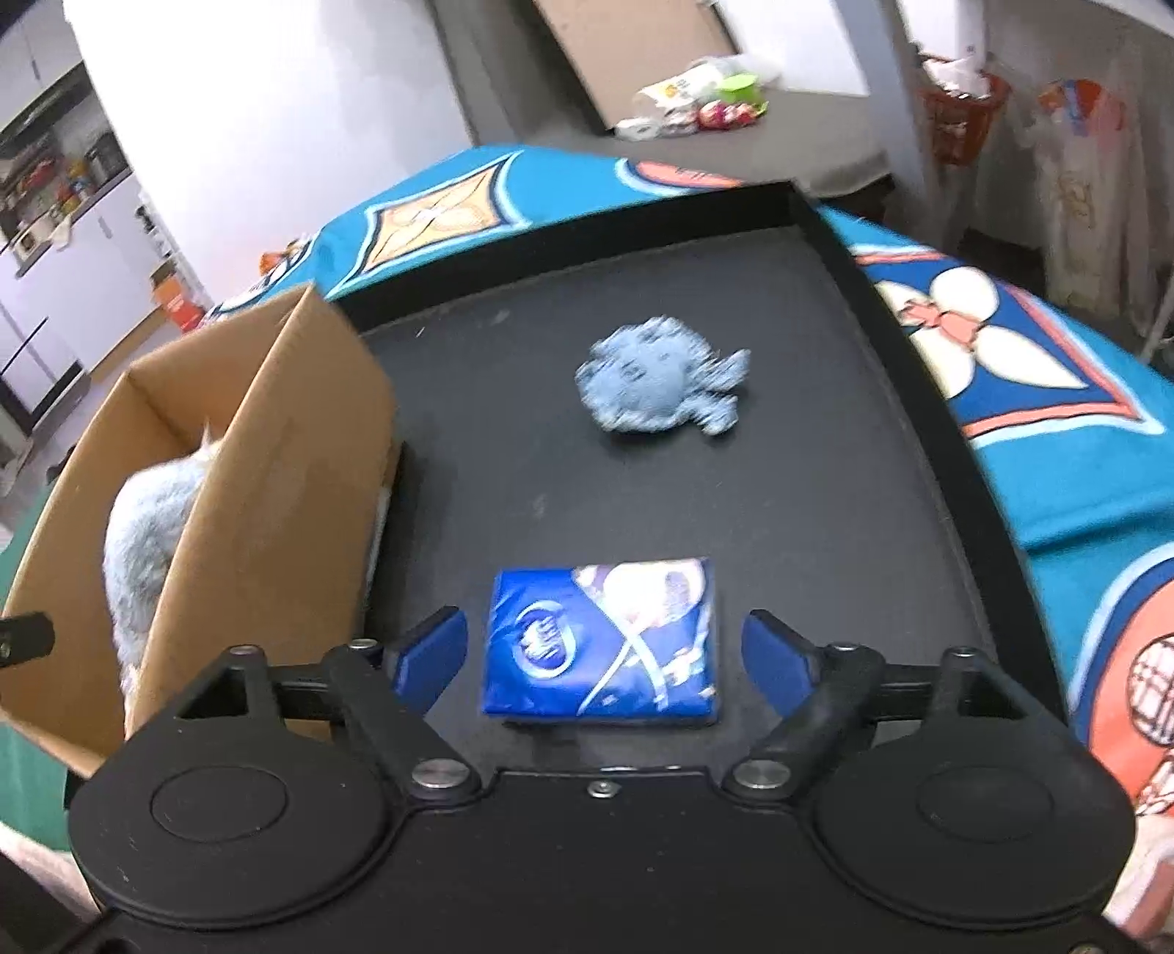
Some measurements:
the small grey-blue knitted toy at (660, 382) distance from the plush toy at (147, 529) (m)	0.219
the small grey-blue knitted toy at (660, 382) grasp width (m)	0.073
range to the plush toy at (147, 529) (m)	0.156
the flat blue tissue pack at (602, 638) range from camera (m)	0.158
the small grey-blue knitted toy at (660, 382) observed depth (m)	0.225
